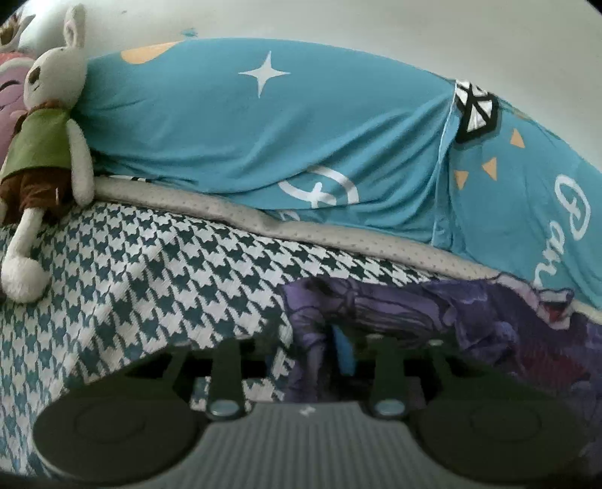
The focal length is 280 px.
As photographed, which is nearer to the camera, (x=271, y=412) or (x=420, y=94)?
(x=271, y=412)

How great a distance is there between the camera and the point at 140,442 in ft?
0.14

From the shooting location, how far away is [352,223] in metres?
0.27

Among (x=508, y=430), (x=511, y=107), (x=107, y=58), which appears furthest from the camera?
(x=107, y=58)

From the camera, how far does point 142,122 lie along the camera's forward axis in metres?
0.26

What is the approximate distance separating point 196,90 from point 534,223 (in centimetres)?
39.5

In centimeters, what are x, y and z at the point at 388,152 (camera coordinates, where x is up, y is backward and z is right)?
(9.8, -23.8, 7.5)

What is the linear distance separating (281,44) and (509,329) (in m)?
0.34

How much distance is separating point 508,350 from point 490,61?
13.32 inches

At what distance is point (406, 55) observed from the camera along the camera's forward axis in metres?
0.26

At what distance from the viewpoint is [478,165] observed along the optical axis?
0.738ft

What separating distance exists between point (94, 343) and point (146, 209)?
0.542ft

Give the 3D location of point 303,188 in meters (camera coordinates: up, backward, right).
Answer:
(0.068, -0.267, -0.004)

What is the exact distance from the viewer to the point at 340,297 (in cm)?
17.4

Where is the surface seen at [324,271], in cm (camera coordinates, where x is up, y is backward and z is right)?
(-1.0, -23.2, 1.5)

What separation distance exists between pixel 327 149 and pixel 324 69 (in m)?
0.08

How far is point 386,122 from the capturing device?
0.23 metres

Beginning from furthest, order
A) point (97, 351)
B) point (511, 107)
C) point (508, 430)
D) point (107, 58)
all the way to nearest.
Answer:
point (107, 58), point (511, 107), point (97, 351), point (508, 430)

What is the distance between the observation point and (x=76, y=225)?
0.725 feet

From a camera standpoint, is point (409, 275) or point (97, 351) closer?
point (97, 351)

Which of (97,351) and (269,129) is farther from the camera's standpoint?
(269,129)

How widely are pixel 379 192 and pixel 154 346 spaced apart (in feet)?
0.75

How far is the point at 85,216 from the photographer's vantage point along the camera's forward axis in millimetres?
237
